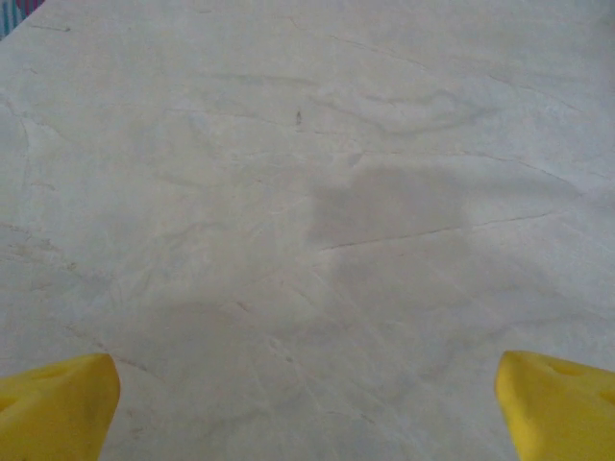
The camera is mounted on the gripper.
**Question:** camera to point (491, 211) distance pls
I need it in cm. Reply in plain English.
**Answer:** Approximately 16.7 centimeters.

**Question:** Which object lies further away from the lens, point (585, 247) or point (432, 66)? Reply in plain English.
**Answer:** Point (432, 66).

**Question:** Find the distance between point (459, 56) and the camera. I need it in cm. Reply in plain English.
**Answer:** I'd say 23.4 centimeters.

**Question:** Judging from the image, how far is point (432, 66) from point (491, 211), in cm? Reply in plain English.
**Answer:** roughly 11.1 centimeters

